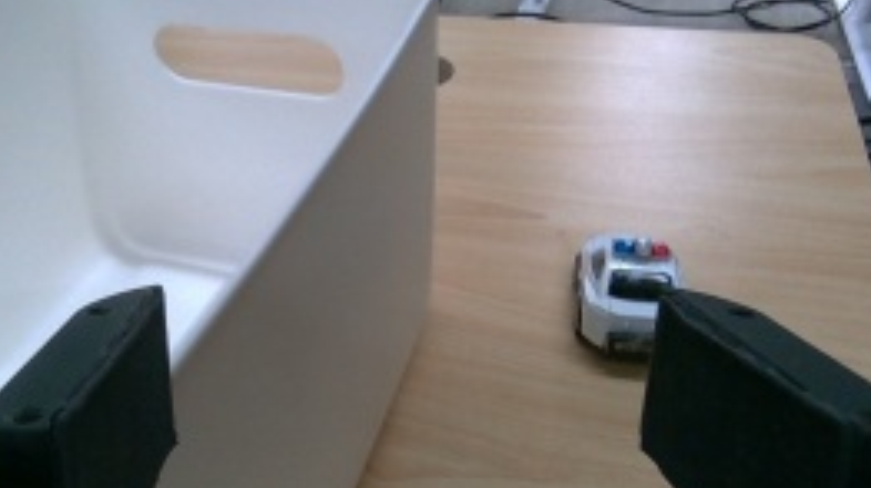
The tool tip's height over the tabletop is 0.148 m.
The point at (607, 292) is 0.029 m above the tabletop.
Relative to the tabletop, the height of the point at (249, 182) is 0.048 m.
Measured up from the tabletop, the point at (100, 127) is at 0.066 m.
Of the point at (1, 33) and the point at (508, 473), the point at (508, 473) is lower.
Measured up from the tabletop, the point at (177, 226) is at 0.021 m.
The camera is 0.232 m above the tabletop.
